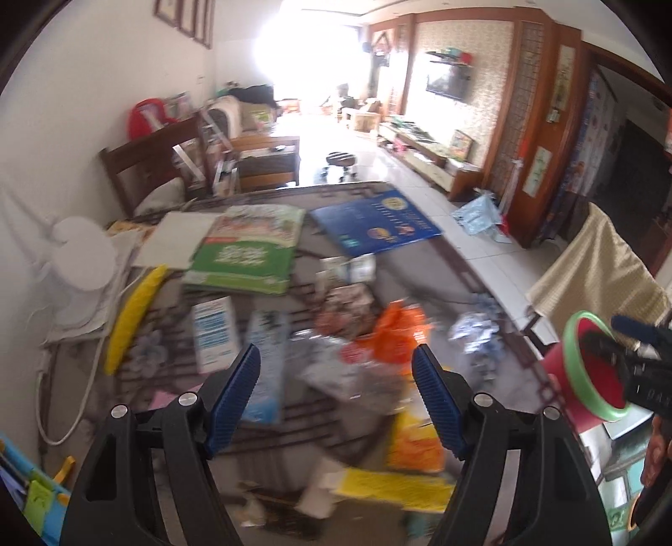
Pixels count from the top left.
[INFO] which farther the green book near (x=248, y=256) or the orange wrapper near (x=397, y=336): the green book
[INFO] the yellow strip near (x=135, y=311) observed depth: 315 mm
[INFO] depth at the yellow box near (x=416, y=437): 228 mm
[INFO] lens-to-blue book near (x=374, y=227) distance: 538 mm
[INFO] the spot at (x=557, y=289) camera depth: 577 mm
[INFO] the green book near (x=248, y=256) / the blue book near (x=374, y=227) distance: 267 mm
[INFO] camera range to the spot at (x=501, y=360): 336 mm
